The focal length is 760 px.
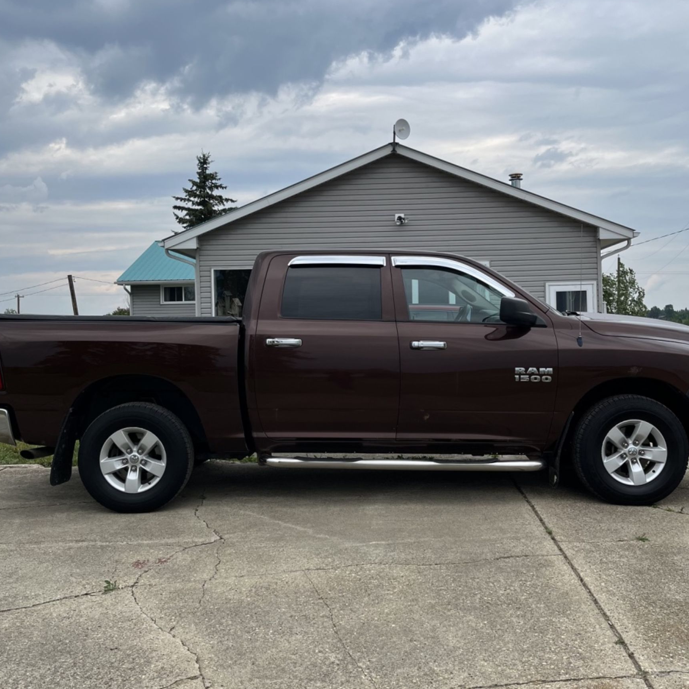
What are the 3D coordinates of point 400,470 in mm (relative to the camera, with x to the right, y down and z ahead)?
(404, 911, 5512)

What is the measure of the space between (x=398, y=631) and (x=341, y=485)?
2956 mm

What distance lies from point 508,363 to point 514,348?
111mm

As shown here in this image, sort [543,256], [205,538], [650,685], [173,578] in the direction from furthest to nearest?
1. [543,256]
2. [205,538]
3. [173,578]
4. [650,685]

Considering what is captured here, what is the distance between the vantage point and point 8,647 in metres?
3.34

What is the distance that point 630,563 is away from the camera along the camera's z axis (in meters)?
4.28

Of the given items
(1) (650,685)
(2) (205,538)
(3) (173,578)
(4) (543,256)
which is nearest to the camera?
(1) (650,685)

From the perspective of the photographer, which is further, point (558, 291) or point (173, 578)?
point (558, 291)

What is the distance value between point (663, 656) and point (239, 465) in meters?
4.86

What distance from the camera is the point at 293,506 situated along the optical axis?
5.67 meters

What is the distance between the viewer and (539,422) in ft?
18.0

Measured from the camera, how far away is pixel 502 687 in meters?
2.91

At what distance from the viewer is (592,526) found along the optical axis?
5004 mm

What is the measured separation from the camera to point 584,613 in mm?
3581

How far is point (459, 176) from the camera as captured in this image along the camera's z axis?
49.5ft

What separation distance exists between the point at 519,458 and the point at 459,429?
56 centimetres

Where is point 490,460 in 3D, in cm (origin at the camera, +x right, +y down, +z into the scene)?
(108, 86, 562)

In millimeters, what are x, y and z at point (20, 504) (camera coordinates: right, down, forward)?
(-2533, 1251, 5955)

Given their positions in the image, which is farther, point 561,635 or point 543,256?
point 543,256

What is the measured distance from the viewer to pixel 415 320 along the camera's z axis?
560 cm

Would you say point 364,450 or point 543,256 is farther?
point 543,256

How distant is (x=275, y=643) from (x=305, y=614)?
12.5 inches

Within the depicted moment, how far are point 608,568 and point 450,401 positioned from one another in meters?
1.68
